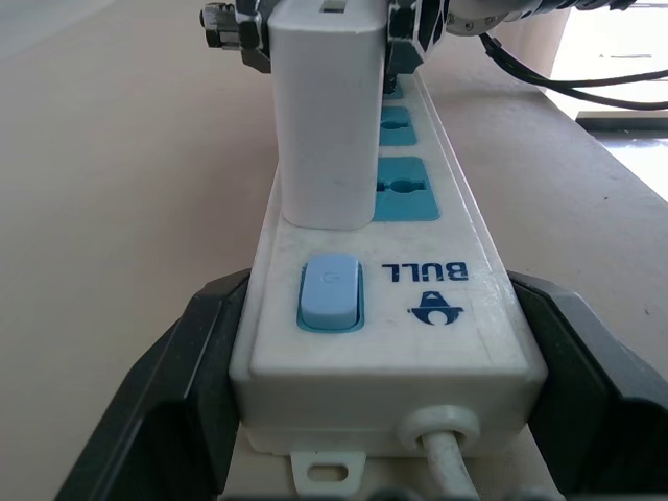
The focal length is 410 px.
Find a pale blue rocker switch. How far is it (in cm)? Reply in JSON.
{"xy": [329, 294], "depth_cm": 8.2}
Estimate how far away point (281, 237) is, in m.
0.10
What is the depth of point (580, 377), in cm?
6.4
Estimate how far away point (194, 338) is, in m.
0.07
